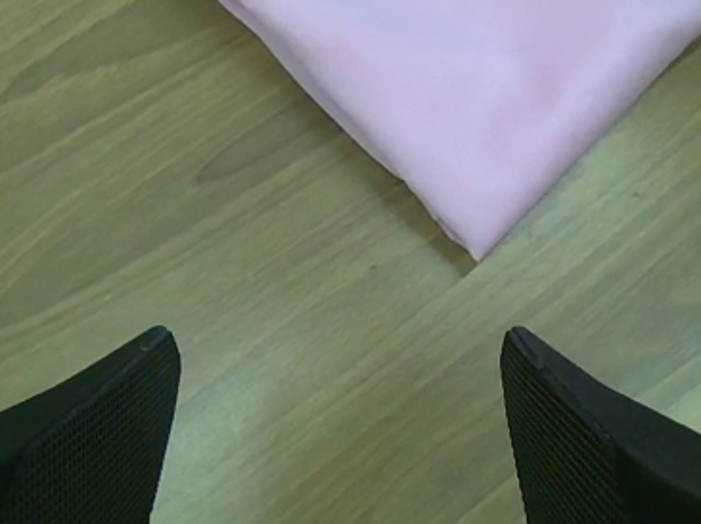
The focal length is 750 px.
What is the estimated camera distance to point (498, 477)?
275 mm

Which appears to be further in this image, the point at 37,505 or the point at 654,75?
the point at 654,75

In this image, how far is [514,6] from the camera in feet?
0.948

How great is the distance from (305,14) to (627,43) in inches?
4.78

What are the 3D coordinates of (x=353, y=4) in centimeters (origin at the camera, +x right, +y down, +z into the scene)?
(0.1, -9.9, 28.7)

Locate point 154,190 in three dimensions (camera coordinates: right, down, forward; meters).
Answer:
(-0.076, -0.028, 0.293)

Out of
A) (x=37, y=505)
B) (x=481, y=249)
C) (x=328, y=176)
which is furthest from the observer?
(x=328, y=176)

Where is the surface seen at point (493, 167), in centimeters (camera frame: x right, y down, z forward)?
(5.3, -3.5, 27.6)

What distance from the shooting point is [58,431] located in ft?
0.312

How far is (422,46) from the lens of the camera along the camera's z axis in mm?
286

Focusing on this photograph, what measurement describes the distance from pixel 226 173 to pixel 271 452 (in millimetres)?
108

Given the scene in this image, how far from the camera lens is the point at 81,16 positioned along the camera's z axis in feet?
1.003

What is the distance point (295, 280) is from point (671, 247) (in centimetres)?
14.7

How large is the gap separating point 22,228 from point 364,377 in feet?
0.470

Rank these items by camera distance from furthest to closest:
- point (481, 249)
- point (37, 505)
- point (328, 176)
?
point (328, 176) → point (481, 249) → point (37, 505)

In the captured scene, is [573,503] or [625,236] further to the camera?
[625,236]

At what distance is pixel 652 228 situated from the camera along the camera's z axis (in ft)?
0.959

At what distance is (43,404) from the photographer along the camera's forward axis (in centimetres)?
10.5

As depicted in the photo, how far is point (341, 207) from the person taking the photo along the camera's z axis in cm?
29.3

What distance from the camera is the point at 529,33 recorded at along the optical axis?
0.937ft

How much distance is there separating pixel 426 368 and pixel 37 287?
150mm

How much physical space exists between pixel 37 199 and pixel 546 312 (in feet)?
0.661
